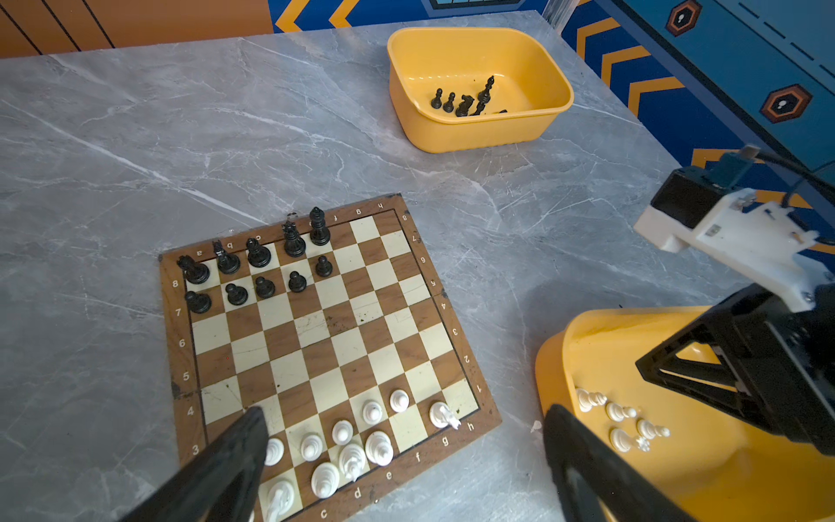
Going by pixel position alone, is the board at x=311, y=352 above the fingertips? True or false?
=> True.
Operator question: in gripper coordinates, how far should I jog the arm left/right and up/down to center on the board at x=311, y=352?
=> The in-plane displacement from the gripper axis to the board at x=311, y=352 amounts to 0.080 meters to the left and 0.096 meters down.
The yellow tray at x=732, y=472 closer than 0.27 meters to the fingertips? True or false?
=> false
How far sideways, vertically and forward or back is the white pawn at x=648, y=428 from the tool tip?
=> Go 0.235 meters to the right, 0.179 meters down and 0.118 meters forward.
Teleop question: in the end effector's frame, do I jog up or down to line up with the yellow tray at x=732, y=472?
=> In gripper coordinates, the vertical direction toward the yellow tray at x=732, y=472 is down.
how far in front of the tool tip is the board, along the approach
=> 0.130 meters more.
